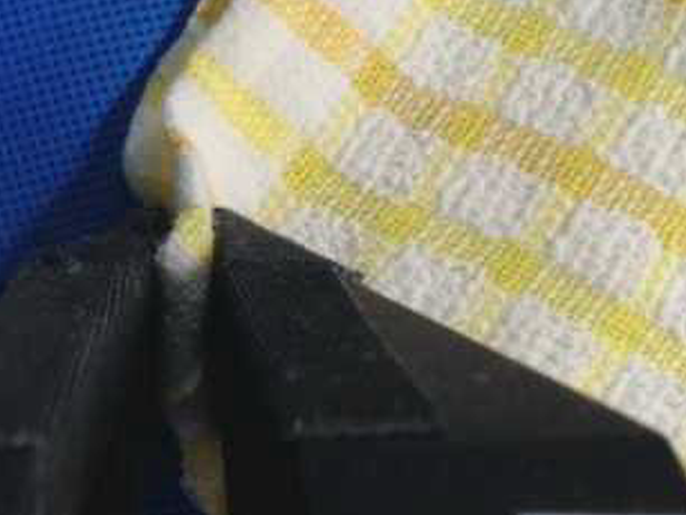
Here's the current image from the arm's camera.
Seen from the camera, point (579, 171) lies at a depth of 0.17 m.
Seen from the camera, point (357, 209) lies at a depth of 0.17 m.
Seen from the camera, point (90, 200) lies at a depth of 0.16 m.
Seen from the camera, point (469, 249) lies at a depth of 0.17 m.
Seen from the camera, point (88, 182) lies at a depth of 0.16 m.
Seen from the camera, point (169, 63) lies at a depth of 0.17 m.
